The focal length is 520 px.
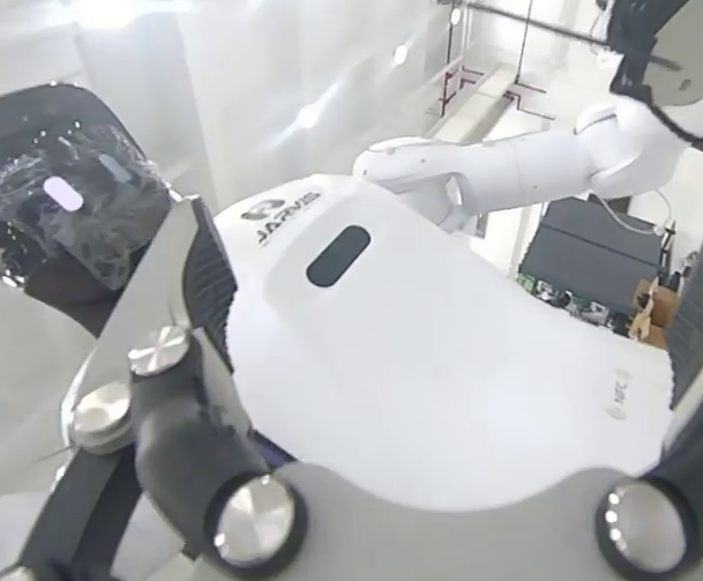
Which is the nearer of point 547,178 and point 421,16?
point 547,178

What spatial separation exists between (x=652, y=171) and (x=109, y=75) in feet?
16.471

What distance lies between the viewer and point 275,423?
37.0cm

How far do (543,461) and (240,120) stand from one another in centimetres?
565.8

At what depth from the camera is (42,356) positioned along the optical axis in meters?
5.197

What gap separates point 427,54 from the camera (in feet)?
23.357

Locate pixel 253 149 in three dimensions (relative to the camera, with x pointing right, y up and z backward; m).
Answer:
(-1.050, 1.583, -5.782)

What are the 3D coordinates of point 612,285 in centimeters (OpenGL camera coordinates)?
(248.4, 2.6, -465.7)

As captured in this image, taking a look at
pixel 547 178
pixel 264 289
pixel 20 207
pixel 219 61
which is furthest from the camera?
pixel 219 61

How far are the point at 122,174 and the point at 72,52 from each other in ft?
15.461

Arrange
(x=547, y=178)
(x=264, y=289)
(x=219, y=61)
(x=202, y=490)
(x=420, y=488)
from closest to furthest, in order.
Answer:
(x=202, y=490) → (x=420, y=488) → (x=264, y=289) → (x=547, y=178) → (x=219, y=61)

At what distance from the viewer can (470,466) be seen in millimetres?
334

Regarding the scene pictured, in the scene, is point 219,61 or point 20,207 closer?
point 20,207

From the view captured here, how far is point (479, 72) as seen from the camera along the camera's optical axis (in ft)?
24.188

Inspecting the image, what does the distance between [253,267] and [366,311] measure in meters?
0.087

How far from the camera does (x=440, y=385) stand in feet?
1.194

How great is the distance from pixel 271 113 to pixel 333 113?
3.073 ft

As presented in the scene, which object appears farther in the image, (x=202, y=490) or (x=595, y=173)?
(x=595, y=173)

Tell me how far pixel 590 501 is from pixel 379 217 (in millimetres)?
396

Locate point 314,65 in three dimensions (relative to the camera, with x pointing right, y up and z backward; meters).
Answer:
(-0.444, 2.648, -5.826)

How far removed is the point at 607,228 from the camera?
4848mm

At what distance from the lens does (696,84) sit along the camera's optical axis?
0.157 m

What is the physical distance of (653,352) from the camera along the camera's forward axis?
0.375 meters
